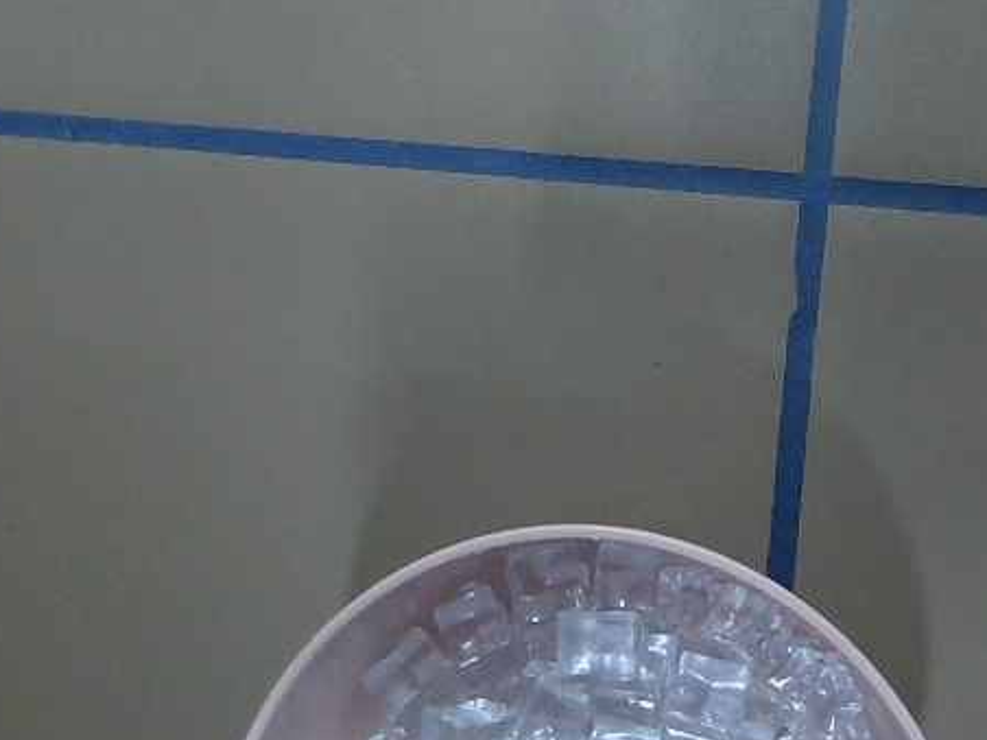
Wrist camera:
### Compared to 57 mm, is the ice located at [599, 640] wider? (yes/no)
No

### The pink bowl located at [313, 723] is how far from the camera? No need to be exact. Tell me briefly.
The pink bowl located at [313, 723] sits about 298 mm away.

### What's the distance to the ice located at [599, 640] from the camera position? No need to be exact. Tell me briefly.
The ice located at [599, 640] sits about 291 mm away.

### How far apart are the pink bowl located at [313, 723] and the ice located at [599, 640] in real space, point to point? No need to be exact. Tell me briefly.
I get 89 mm.

